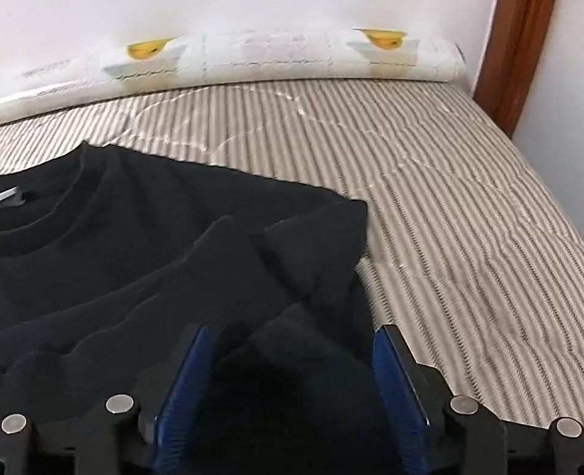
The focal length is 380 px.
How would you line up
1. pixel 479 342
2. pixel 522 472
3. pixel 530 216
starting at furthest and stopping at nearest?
pixel 530 216 → pixel 479 342 → pixel 522 472

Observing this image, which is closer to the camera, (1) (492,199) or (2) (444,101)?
(1) (492,199)

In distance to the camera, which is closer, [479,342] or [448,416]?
[448,416]

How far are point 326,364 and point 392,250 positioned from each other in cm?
10.3

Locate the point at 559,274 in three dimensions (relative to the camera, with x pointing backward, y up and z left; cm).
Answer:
(-21.8, -2.6, -18.9)

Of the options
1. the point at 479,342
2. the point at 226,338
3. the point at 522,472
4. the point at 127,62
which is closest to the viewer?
the point at 522,472

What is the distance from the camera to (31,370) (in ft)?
0.45

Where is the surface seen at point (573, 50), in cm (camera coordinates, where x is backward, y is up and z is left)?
(-31.0, 22.1, -33.0)

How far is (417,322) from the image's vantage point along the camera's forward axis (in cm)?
19.6

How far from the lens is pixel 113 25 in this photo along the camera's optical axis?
1.089 feet

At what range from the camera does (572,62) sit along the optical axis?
319 mm

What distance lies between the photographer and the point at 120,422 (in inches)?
2.77

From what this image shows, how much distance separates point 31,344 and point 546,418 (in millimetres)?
276

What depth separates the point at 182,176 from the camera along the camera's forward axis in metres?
0.24

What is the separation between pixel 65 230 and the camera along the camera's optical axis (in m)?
0.20

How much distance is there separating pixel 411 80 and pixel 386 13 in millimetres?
86

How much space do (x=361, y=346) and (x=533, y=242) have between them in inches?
6.46

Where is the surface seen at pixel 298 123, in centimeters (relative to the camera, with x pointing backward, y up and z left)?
(-32.1, 10.0, -0.5)

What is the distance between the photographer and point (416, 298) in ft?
0.68

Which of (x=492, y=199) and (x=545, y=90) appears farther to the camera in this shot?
(x=545, y=90)

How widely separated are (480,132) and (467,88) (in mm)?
190

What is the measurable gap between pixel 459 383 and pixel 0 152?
0.44 meters

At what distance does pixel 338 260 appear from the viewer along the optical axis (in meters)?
0.19
